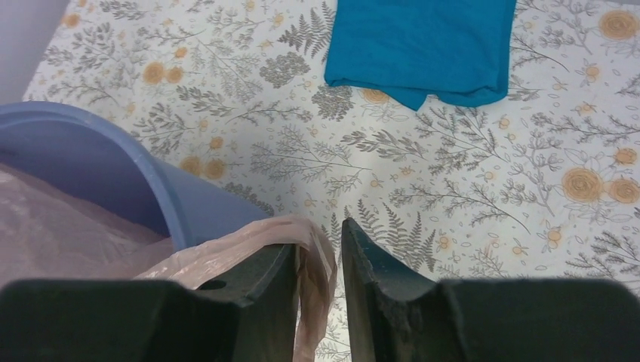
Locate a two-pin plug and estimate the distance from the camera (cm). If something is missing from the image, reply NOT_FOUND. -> NOT_FOUND
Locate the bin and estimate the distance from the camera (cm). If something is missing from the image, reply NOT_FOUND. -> 98,162, 22.8 centimeters
